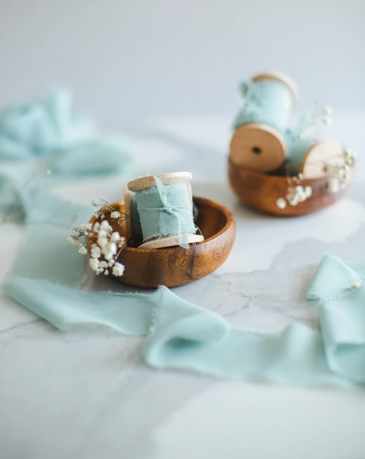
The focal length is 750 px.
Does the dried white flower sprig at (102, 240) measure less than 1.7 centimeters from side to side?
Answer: no
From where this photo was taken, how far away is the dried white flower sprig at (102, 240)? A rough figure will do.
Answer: approximately 0.48 meters
